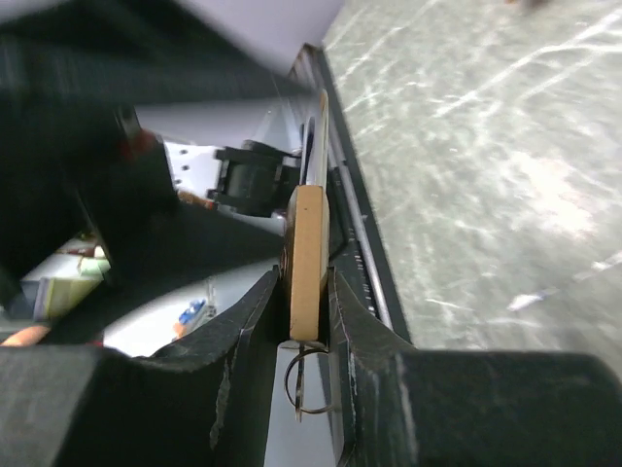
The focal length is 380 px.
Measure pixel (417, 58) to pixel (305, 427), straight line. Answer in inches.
18.0
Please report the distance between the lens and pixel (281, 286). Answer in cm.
13.6
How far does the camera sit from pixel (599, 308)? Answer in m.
0.232
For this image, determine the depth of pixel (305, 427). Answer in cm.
48.0
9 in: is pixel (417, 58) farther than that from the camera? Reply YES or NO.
YES
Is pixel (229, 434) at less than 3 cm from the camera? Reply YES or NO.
NO
